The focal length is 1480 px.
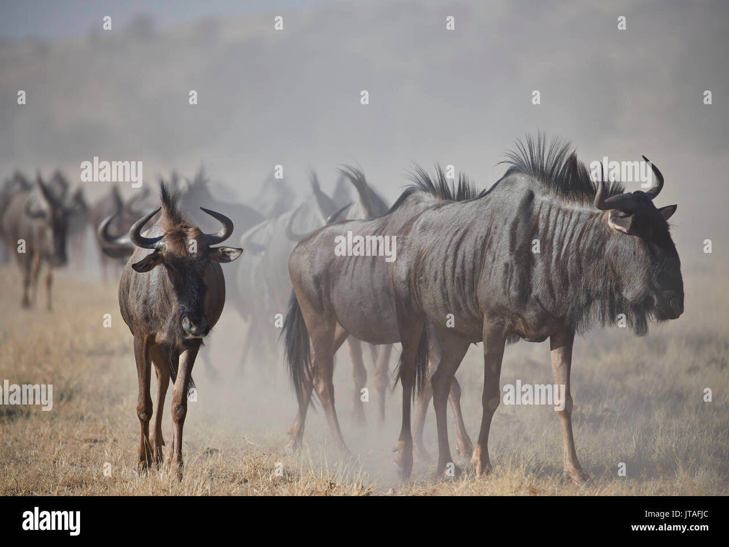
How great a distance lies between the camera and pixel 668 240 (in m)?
10.1

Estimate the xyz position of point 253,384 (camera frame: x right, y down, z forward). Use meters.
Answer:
(-1.50, 1.50, 19.97)

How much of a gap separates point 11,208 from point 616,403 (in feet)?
66.2

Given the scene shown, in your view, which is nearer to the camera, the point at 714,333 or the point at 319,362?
the point at 319,362

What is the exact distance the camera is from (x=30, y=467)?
1218 cm

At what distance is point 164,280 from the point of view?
10.9 meters

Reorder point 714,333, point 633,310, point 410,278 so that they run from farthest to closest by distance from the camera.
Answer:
point 714,333 → point 410,278 → point 633,310

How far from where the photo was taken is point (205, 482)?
422 inches

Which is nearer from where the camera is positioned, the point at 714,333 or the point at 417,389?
the point at 417,389

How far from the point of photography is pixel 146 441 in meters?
11.2

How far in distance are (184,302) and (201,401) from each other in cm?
754

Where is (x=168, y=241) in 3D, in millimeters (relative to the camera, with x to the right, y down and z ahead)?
(-1426, -235, 10743)

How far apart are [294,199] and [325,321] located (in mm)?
13950

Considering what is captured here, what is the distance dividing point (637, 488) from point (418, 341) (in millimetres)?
2506

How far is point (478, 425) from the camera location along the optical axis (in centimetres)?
1485

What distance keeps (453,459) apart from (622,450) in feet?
4.74

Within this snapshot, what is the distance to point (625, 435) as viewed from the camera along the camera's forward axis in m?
13.5

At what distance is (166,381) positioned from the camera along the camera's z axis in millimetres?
11540

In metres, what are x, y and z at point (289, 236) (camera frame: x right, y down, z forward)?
(-0.92, -0.45, 18.11)

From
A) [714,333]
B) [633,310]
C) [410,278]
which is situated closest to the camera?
[633,310]

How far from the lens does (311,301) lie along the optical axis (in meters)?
13.9

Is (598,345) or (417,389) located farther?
(598,345)
